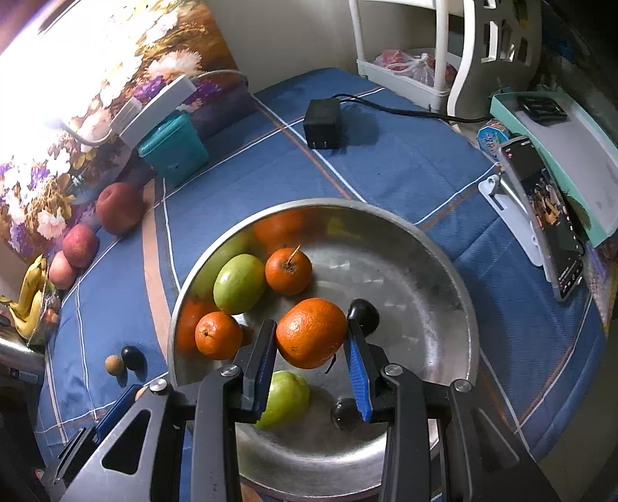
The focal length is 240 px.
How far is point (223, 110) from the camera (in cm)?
29.9
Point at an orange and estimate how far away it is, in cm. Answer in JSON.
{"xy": [312, 331], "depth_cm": 9.9}
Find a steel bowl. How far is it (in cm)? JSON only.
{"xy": [367, 253], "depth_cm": 19.0}
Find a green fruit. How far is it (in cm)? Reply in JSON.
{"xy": [288, 394], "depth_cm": 13.3}
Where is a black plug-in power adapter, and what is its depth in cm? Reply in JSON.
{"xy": [323, 122], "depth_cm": 22.1}
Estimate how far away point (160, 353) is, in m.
0.194
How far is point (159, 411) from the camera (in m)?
0.052
